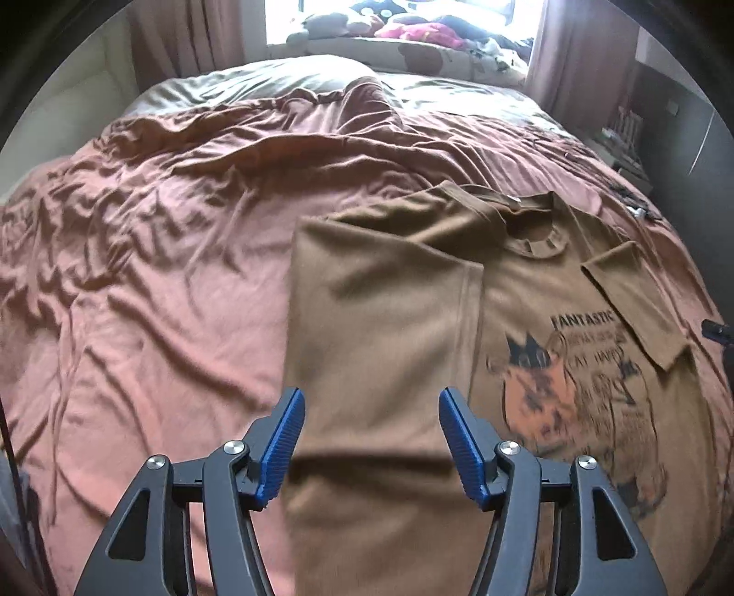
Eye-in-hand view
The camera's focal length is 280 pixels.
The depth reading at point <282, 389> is 18cm.
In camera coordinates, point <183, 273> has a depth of 25cm.
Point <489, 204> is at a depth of 27cm.
